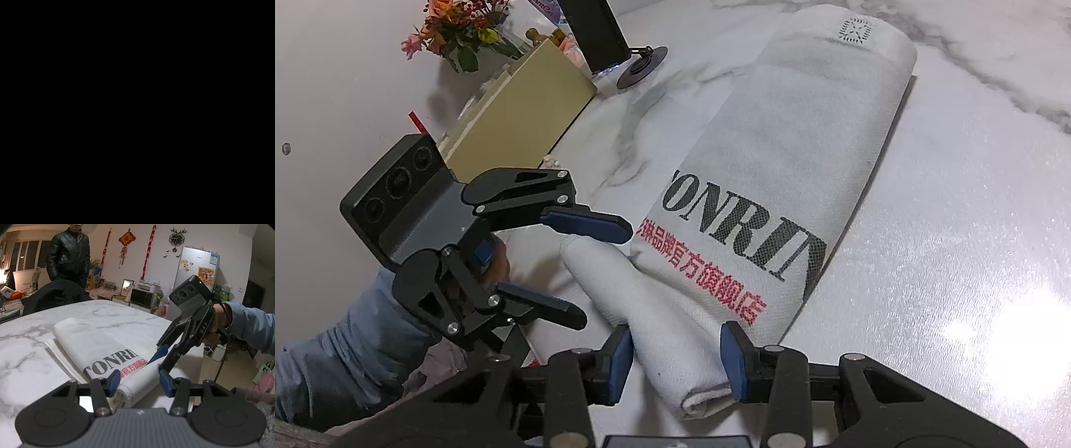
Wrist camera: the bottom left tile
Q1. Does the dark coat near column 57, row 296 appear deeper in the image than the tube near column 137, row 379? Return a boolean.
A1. true

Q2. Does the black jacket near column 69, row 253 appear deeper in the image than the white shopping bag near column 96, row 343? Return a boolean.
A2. true

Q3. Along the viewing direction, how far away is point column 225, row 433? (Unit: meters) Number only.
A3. 0.034

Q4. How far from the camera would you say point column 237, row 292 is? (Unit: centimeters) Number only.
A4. 163.7

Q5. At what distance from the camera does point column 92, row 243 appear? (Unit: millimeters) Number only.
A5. 2682

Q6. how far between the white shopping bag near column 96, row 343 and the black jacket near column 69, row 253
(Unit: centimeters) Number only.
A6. 130.7

